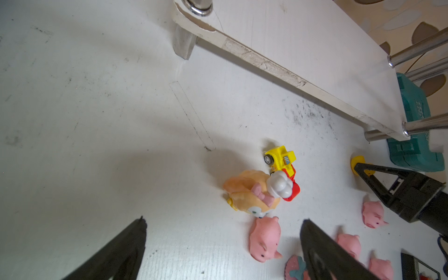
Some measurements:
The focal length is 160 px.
Along the tool axis, the yellow duck at (x=359, y=161) sits beyond the tool tip by 0.21 m.
The yellow duck at (x=359, y=161) lies to the gripper's right.
